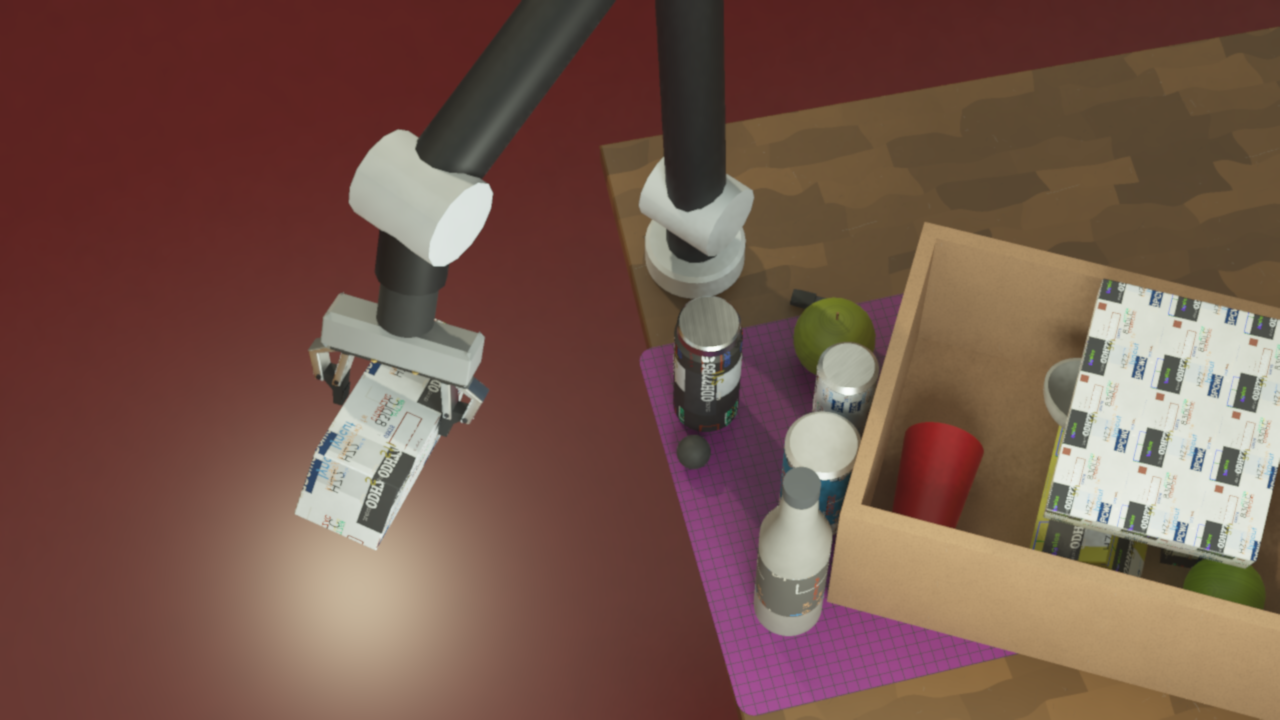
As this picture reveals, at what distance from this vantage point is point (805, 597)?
6.502 ft

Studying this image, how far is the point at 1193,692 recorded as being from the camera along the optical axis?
6.564 ft

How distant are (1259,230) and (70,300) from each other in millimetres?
1555

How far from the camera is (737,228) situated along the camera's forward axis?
2.175 meters

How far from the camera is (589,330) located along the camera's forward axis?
9.921 feet

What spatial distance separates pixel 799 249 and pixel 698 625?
0.709 m

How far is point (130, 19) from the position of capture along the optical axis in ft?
10.781

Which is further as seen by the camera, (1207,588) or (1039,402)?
(1039,402)

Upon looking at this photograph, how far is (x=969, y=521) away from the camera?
2.099 metres

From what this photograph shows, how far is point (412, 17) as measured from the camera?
328.5cm

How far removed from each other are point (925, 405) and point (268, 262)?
120.0 cm

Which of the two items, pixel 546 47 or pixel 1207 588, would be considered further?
pixel 1207 588

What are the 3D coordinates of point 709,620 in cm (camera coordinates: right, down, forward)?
(8.3, 31.3, 281.7)

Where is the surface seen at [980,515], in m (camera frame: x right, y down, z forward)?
(0.305, 0.139, 2.102)

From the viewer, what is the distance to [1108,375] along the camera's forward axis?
1.938 m

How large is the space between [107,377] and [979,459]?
1.341 metres

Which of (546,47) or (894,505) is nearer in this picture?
(546,47)
